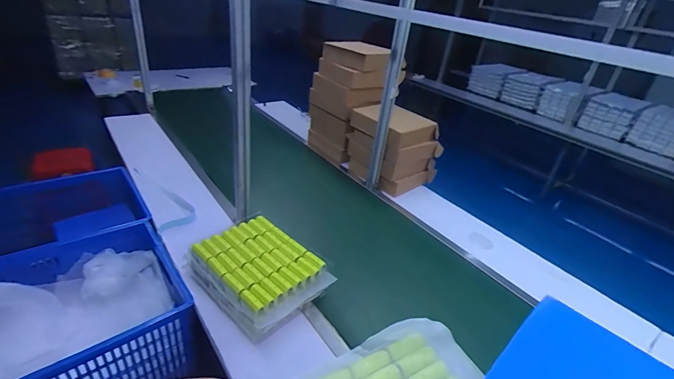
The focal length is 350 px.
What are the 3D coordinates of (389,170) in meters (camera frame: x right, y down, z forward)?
(0.249, -0.088, 1.641)

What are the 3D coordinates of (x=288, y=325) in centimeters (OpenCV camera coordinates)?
(-13.5, 38.4, 98.2)

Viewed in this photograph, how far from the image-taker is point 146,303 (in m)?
1.203

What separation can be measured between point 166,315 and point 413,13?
1.291 m

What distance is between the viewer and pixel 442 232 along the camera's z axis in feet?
5.032

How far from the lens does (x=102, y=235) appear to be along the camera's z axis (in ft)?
4.017

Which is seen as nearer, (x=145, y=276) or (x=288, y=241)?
(x=288, y=241)

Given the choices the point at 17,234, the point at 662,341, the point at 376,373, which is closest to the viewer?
the point at 376,373

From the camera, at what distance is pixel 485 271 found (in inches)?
55.31

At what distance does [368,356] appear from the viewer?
629 mm

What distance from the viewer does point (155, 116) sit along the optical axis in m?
2.326

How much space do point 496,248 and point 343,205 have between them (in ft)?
2.264

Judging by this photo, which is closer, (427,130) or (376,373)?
(376,373)

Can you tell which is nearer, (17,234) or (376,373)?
(376,373)

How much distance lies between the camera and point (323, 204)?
170.3cm

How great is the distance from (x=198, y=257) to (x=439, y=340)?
2.337 ft

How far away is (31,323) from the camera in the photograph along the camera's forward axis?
106.1cm

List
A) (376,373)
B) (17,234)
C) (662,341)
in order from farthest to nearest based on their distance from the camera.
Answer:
1. (17,234)
2. (662,341)
3. (376,373)

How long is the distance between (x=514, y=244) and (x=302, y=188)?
96.7 cm

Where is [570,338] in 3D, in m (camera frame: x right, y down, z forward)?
(0.230, 0.147, 0.343)

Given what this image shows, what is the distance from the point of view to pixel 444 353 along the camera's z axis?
0.637 m

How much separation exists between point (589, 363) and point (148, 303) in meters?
1.268

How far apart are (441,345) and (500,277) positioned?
85.2cm
